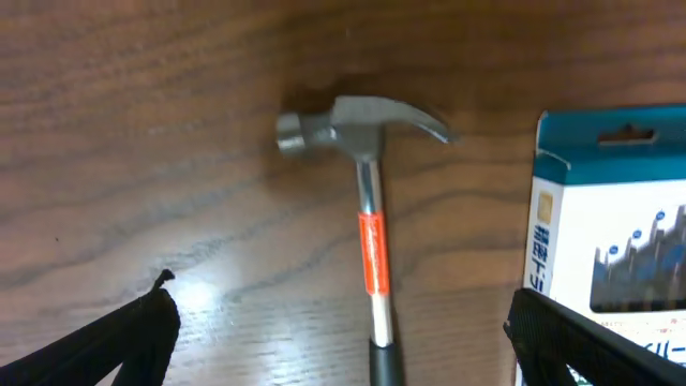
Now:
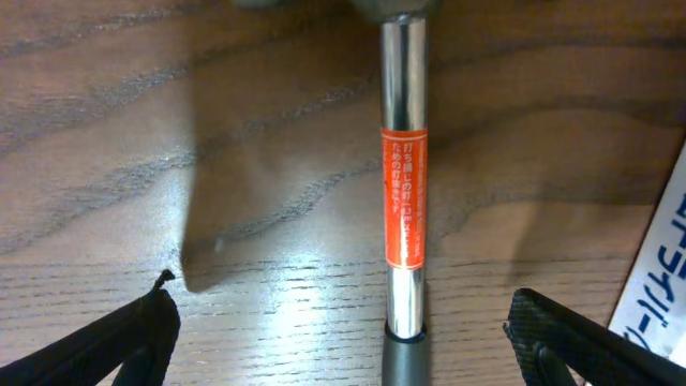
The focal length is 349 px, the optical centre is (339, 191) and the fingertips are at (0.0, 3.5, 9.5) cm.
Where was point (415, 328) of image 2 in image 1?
[389, 339]
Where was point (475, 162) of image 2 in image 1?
[416, 229]
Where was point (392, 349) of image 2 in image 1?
[375, 354]
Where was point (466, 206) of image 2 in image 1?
[414, 257]
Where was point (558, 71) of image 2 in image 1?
[454, 177]
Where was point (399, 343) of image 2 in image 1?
[379, 350]
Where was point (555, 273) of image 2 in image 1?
[479, 298]
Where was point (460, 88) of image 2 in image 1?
[400, 188]
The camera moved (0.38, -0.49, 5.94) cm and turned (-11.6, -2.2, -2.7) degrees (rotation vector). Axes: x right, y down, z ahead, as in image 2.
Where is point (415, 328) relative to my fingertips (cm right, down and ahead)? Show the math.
Same point in image 1: (389, 339)
Lens distortion: small
Without the rotation = (389, 339) rotated by (11.6, 2.2, 2.7) degrees = (394, 264)
Disparity in y = 264 - 328 = -64 px
Pixels from centre = 264 - 191 = 73 px
Depth = (focal length * move down - pixels from centre * move ahead) / disparity = (349 * (-0.49) - 73 * 5.94) / (-64) = (-171.01 - 433.62) / (-64) = -604.63 / (-64) = 9.4 cm
Right of the camera = (x - centre x) * depth / focal length = (415 - 339) * 9.4 / 349 = 2.0 cm
Down from the camera = (y - centre y) * depth / focal length = (328 - 191) * 9.4 / 349 = 3.7 cm
From the fingertips = (right, down, depth) - fingertips = (2.0, 3.7, 9.4) - (0.0, 3.5, 9.5) = (2.0, 0.2, -0.1) cm
Between the fingers? maybe
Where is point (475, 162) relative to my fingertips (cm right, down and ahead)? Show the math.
Same point in image 1: (416, 229)
Lens distortion: small
Without the rotation = (416, 229) rotated by (11.6, 2.2, 2.7) degrees = (430, 162)
Disparity in x = 430 - 475 = -45 px
Pixels from centre = 430 - 339 = 91 px
Depth = (focal length * move right - pixels from centre * move ahead) / disparity = (349 * 0.38 - 91 * 5.94) / (-45) = (132.62 - 540.54) / (-45) = -407.92 / (-45) = 9.1 cm
Right of the camera = (x - centre x) * depth / focal length = (475 - 339) * 9.1 / 349 = 3.5 cm
Down from the camera = (y - centre y) * depth / focal length = (162 - 191) * 9.1 / 349 = -0.8 cm
From the fingertips = (right, down, depth) - fingertips = (3.5, -0.8, 9.1) - (0.0, 3.5, 9.5) = (3.5, -4.3, -0.4) cm
Between the fingers? no
